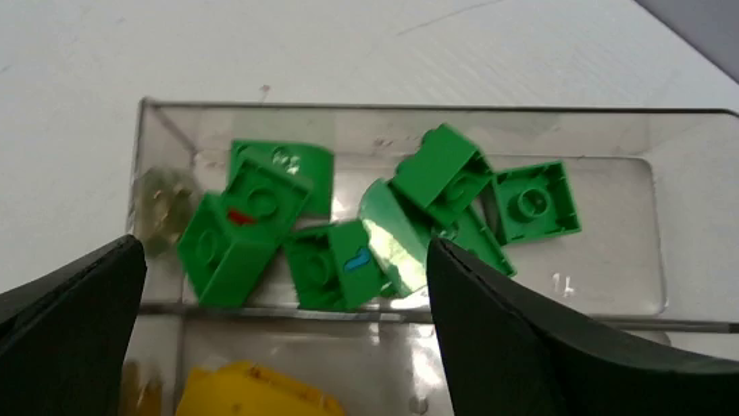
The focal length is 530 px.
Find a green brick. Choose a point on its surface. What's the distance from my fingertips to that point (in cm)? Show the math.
Where the fingertips would meet: pixel (284, 250), depth ≈ 14.9 cm
Green brick: pixel (530, 200), depth ≈ 23.1 cm
Ahead = object depth − fingertip depth = 23.1 − 14.9 = 8.2 cm
Right of the fingertips ≈ 10.4 cm
Down from the fingertips ≈ -1.3 cm
Distance = √(ahead² + right² + down²) = √(8.2² + 10.4² + (-1.3)²) = 13.3 cm
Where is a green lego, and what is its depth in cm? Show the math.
Position in the image: (223, 254)
Opposite edges: (184, 233), (257, 279)
Span in the image = √((257 − 184)² + (279 − 233)²) = 86 px
Real span ≈ 3.5 cm
Distance = focal length × real span ÷ span in the image = 530 × 3.5 ÷ 86 = 21.6 cm
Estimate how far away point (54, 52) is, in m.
0.281
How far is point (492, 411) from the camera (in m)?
0.098
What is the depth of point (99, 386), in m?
0.118
